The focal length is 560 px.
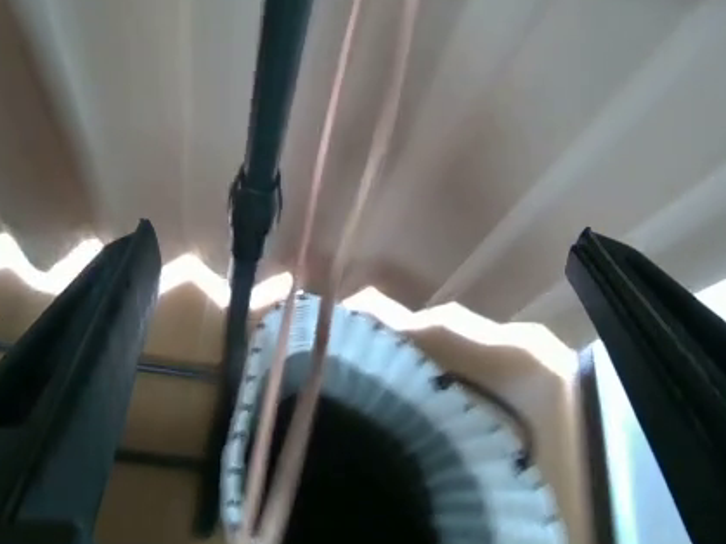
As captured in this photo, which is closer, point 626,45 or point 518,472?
point 626,45

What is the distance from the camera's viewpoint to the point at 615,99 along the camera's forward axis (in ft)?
1.935

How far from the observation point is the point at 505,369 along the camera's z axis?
1.222 m

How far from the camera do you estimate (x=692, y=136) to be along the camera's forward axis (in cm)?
65.8

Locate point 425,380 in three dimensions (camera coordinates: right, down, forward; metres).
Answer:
(0.078, 0.140, 0.736)

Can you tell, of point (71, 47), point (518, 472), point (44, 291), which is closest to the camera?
point (71, 47)

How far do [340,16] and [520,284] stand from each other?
27.76 inches

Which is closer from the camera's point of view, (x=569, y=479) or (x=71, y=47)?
(x=71, y=47)

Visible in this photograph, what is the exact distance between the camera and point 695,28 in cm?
49.6

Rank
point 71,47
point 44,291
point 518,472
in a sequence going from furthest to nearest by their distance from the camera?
point 44,291
point 518,472
point 71,47

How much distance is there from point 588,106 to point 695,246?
41.7cm

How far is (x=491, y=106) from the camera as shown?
0.592 m

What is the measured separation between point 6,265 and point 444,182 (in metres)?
0.768

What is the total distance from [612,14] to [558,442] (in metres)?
0.932

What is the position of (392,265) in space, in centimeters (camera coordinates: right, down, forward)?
(4.8, -1.0, 99.6)

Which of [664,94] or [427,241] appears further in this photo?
[427,241]

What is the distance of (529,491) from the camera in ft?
2.320

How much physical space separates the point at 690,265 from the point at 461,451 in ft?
1.602

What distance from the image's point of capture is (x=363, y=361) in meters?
0.785

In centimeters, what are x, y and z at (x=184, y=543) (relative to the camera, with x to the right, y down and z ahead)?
(-29.2, 44.1, 89.8)

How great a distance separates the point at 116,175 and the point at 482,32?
45.4 centimetres

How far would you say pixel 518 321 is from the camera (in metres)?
1.222

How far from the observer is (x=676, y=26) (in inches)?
19.47
